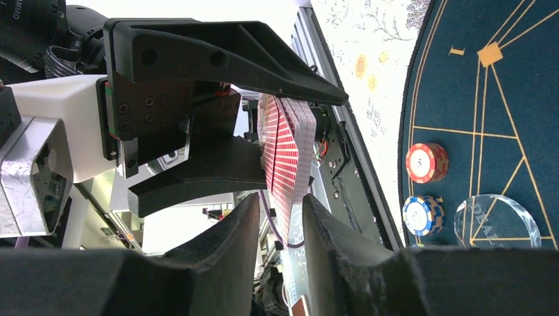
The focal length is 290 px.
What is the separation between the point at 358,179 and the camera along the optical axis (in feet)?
1.419

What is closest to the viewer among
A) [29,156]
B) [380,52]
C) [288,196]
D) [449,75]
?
[29,156]

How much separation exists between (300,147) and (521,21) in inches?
7.82

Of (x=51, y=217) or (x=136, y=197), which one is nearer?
(x=51, y=217)

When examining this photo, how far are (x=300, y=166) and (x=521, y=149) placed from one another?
17.8 centimetres

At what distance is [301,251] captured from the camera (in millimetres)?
698

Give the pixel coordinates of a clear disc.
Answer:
[498, 220]

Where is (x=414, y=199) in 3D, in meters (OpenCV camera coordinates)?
(0.136, 0.040, 0.291)

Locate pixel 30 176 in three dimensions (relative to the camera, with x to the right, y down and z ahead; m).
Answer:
(-0.094, 0.006, 0.105)

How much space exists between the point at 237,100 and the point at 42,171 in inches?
5.26

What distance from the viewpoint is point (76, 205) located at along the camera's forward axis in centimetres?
385.7

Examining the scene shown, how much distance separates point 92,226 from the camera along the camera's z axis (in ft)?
13.970

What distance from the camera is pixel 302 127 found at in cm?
14.4

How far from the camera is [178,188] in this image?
180 mm

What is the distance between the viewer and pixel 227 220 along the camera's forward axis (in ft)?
0.328

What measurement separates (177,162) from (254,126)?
261 millimetres

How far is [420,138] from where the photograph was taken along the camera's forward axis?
0.304 meters

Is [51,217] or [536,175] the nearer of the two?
[51,217]
